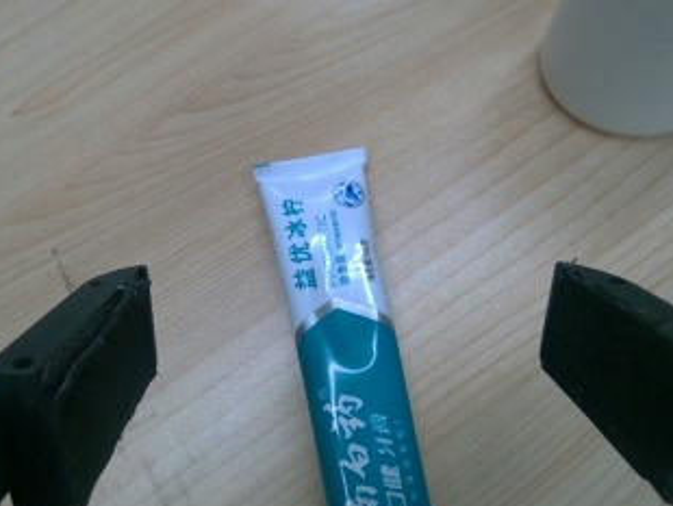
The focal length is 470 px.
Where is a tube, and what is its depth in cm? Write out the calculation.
Position in the image: (339, 326)
Opposite edges: (298, 351), (394, 333)
Size in pixels = √((394 − 298)² + (351 − 333)²) = 98 px
True size ≈ 3.4 cm
Distance = focal length × true size ÷ size in pixels = 470 × 3.4 ÷ 98 = 16.3 cm
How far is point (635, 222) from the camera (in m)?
0.177
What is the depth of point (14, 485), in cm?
6.4
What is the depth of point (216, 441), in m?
0.175
